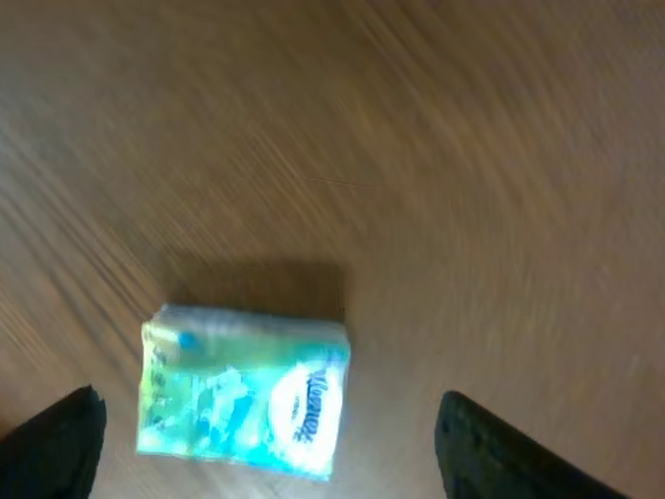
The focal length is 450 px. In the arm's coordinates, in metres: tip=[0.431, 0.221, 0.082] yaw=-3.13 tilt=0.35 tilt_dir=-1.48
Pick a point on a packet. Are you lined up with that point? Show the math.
Packet: pixel (241, 386)
Spot straight below the gripper: (273, 329)
Offset right in the image: about -0.011 m
Offset up in the image: about -0.019 m
Image right, in the arm's axes = (cos(yaw), sin(yaw)) = (cos(-3.13), sin(-3.13)) = (-1.000, -0.012)
Image up, in the arm's axes = (-sin(yaw), cos(yaw)) = (0.012, -1.000)
Move = offset right * image right + offset up * image up = -0.011 * (-1.000, -0.012) + (-0.019) * (0.012, -1.000) = (0.011, 0.019) m
Target = tip + move = (0.431, 0.221) + (0.011, 0.019) = (0.442, 0.240) m
Length of the move = sqrt(0.011^2 + 0.019^2) = 0.022 m
Lined up (within 0.02 m)? 0.022 >= 0.02, so no
